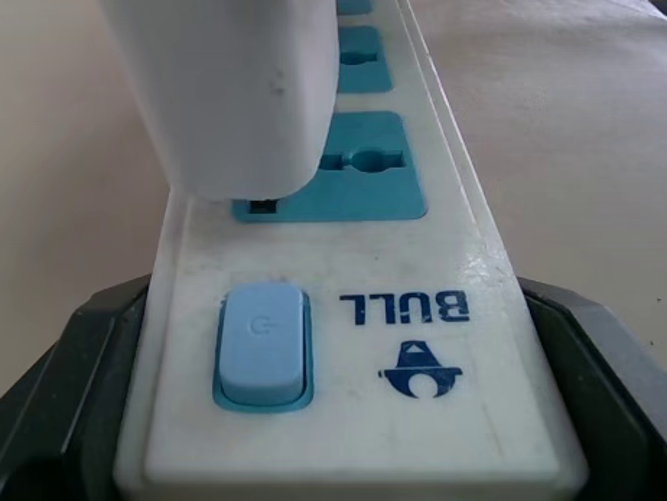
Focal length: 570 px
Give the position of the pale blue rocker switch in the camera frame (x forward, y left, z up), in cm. (7.4, 0.1, -1.2)
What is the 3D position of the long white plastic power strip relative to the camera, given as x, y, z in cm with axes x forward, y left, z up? (7.7, -1.5, -1.1)
